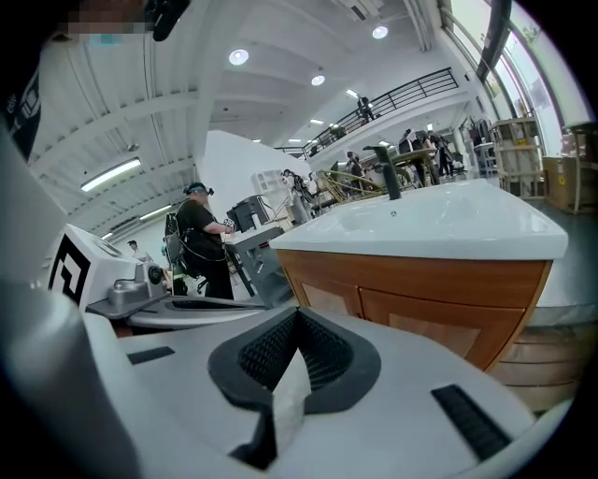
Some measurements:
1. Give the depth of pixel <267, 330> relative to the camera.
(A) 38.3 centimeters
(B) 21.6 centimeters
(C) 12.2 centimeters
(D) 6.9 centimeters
D
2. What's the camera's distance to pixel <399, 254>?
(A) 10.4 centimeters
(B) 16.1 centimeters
B
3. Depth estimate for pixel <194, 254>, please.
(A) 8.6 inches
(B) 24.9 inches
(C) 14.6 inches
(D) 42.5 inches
D
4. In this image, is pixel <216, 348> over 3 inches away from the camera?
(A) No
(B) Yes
A
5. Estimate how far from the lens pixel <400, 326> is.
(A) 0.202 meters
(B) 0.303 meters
A
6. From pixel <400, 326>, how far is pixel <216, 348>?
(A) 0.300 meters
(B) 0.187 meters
A
